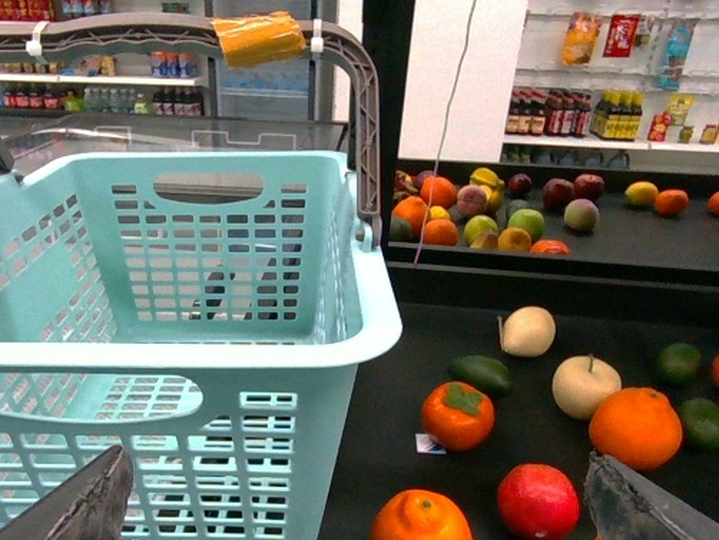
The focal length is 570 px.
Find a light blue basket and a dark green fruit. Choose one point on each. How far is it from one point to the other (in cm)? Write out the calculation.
Light blue basket: at (73, 311), depth ~ 47.9 cm
Dark green fruit: at (484, 373), depth ~ 76.4 cm
Offset across the image ~ 43.8 cm
Depth offset = 76.4 - 47.9 = 28.5 cm
Straight-line distance = sqrt(offset across the image**2 + depth offset**2) = sqrt(43.8**2 + 28.5**2) = 52.3 cm
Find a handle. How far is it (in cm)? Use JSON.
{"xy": [131, 32], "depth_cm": 29.8}
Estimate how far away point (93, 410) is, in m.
0.49
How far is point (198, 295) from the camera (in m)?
0.58
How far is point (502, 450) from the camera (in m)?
0.69
